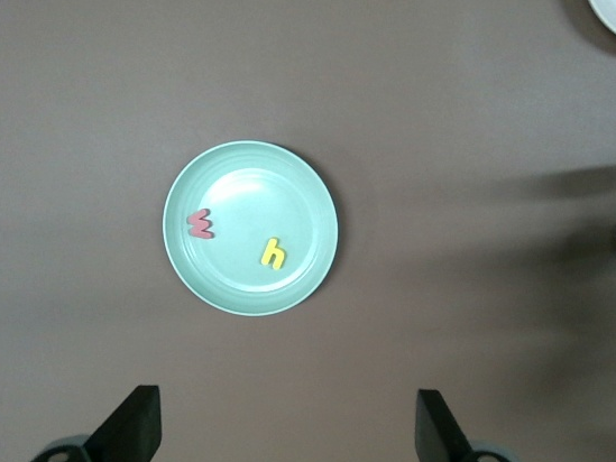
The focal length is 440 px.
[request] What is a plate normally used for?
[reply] Serving or holding food.
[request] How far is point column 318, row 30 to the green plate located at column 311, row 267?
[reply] 10.3 inches
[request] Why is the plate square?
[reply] The plate isn't square; it is round.
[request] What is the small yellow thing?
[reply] It is a yellow toy letter that looks like an h.
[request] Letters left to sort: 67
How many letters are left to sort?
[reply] 67 letters.
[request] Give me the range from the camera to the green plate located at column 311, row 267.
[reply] 19.8 inches
